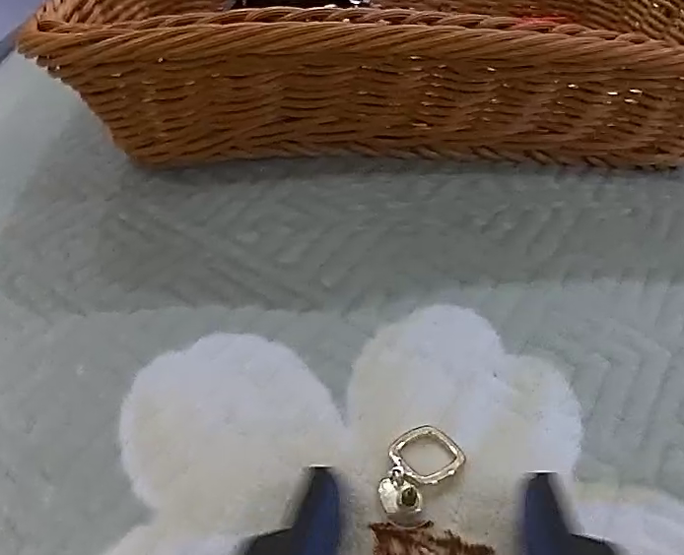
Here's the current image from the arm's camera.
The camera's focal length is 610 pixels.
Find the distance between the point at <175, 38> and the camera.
15.8 cm

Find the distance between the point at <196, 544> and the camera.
11.4 cm

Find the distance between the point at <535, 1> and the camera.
31.7 cm

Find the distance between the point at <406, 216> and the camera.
19.7 cm

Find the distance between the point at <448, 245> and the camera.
18.7 cm

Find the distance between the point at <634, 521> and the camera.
11.7 cm

